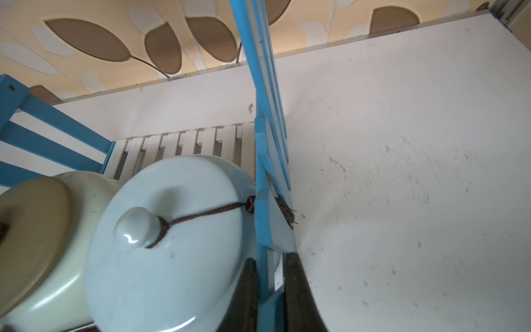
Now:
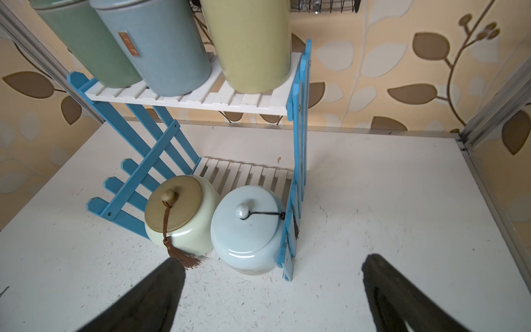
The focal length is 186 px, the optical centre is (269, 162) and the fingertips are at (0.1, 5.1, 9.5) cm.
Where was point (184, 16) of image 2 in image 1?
out of view
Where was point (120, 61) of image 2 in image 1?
out of view
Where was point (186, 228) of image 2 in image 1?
[45, 291]
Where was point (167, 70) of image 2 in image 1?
out of view
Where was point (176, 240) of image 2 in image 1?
[32, 323]
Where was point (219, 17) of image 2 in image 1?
out of view
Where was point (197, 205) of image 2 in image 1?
[61, 234]
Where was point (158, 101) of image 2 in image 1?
out of view
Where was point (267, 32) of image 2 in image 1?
out of view
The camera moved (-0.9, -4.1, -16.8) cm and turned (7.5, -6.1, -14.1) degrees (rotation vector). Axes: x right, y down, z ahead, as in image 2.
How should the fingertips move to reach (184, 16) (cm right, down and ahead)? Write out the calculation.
In image 1: out of view, so can't triangulate
Depth by eye: about 17.7 cm
Right of the camera: about -8.2 cm
Down from the camera: about -13.0 cm
Offset = (right, down, depth) - fingertips = (-8.2, -13.0, 17.7) - (0.1, 5.1, 9.5) = (-8.3, -18.1, 8.2) cm
Between the fingers? no
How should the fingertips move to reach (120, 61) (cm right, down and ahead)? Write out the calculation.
In image 1: out of view, so can't triangulate
Depth by eye: about 21.7 cm
Right of the camera: about -17.5 cm
Down from the camera: about -11.0 cm
Offset = (right, down, depth) - fingertips = (-17.5, -11.0, 21.7) - (0.1, 5.1, 9.5) = (-17.6, -16.1, 12.2) cm
Between the fingers? no
